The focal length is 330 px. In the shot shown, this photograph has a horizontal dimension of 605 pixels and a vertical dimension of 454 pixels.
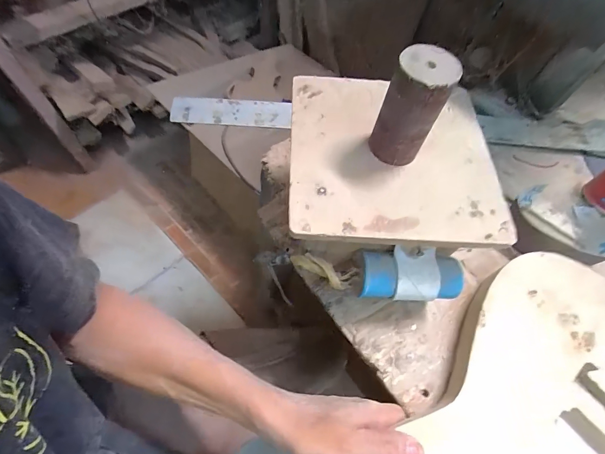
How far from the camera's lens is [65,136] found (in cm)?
104.4

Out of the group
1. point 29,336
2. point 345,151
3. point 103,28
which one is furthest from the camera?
point 103,28

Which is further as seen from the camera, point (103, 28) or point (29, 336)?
point (103, 28)

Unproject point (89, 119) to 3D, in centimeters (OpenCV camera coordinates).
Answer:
(-65.8, -33.2, 101.6)

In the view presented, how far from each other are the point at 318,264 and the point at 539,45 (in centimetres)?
44.3

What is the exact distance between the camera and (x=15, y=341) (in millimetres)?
223

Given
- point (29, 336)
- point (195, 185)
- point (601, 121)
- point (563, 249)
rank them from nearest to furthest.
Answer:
point (29, 336) < point (563, 249) < point (601, 121) < point (195, 185)

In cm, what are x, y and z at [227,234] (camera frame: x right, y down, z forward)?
(-27.8, 2.9, 121.9)

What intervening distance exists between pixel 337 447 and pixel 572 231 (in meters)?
0.421

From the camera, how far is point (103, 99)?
1.010m

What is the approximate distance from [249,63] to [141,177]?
60.0cm

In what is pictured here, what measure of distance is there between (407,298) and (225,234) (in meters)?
0.971

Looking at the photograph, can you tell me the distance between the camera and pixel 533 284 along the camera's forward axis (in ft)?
1.178

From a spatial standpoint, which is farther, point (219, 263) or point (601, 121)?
point (219, 263)

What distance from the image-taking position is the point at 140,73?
1.121 m

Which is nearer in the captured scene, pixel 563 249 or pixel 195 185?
pixel 563 249

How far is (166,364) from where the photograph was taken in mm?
316

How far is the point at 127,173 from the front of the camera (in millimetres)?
1284

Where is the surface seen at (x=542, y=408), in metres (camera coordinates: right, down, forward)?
(0.219, 0.166, 0.300)

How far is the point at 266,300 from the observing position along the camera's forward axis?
1.068m

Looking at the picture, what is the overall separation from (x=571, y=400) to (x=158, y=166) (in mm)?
1349

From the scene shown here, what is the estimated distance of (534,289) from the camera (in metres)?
0.356

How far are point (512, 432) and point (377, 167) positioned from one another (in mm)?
262
